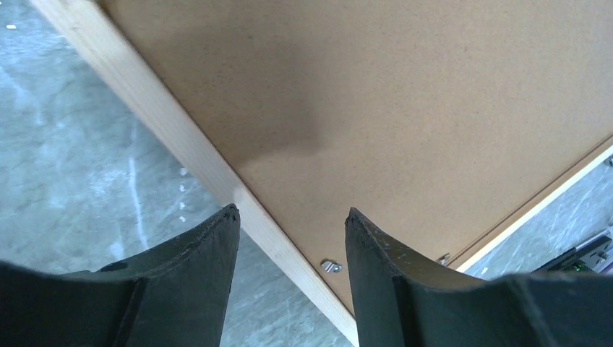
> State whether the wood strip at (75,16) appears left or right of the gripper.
left
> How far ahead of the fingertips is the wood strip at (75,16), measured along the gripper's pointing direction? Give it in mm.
24 millimeters
